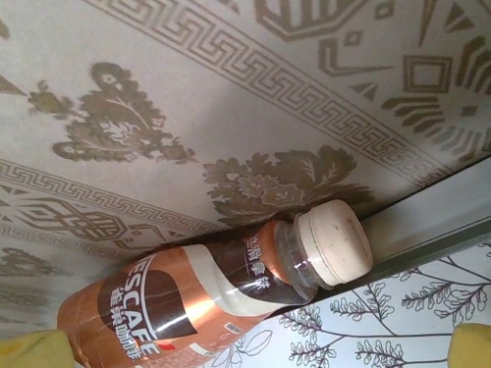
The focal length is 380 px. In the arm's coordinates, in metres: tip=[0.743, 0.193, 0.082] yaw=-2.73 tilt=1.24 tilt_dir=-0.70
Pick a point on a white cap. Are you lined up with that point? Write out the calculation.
White cap: pixel (334, 242)
Spot straight below the gripper: (396, 364)
Error right in the image ~ -0.009 m
Error up in the image ~ 0.043 m
Image right, in the arm's axes = (cos(yaw), sin(yaw)) = (cos(-2.73), sin(-2.73)) = (-0.916, -0.400)
Image up, in the arm's axes = (-sin(yaw), cos(yaw)) = (0.400, -0.916)
Move = error right * image right + error up * image up = -0.009 * (-0.916, -0.400) + 0.043 * (0.400, -0.916) = (0.025, -0.036) m
Target = tip + move = (0.743, 0.193) + (0.025, -0.036) = (0.768, 0.157) m
Length of the move = sqrt(0.025**2 + (-0.036)**2) = 0.044 m
Lined up (within 0.02 m)? 0.044 >= 0.02, so no
